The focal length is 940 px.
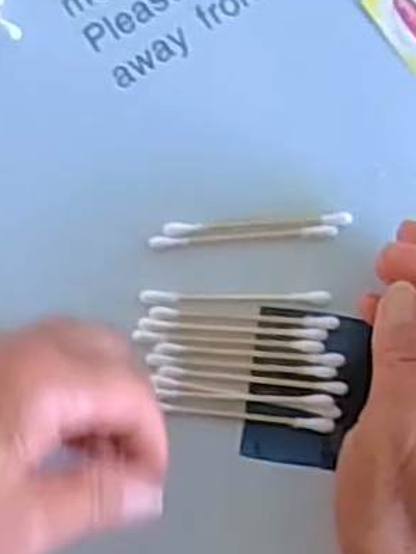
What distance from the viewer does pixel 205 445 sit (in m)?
0.366

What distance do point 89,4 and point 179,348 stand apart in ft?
0.481

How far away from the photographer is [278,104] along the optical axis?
387 mm

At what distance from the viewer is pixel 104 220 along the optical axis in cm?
38.0

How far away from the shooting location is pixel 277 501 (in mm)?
360

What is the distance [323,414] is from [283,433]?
18mm

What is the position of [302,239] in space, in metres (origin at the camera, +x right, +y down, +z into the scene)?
(0.037, -0.014, 0.377)

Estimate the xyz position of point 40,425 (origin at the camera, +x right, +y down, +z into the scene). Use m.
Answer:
(-0.049, 0.044, 0.273)

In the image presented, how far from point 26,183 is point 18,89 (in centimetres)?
3.9

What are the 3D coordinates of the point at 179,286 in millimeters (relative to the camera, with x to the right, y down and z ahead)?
(-12, 4, 374)

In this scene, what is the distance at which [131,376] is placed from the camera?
1.007ft

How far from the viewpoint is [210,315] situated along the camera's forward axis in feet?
1.221

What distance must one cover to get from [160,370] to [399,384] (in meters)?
0.100

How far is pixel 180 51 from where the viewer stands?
392 mm

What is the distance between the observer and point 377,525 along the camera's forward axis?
0.994ft

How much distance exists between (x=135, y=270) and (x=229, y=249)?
0.038 metres

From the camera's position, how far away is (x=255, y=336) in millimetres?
372

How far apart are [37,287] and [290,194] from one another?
10.8 cm
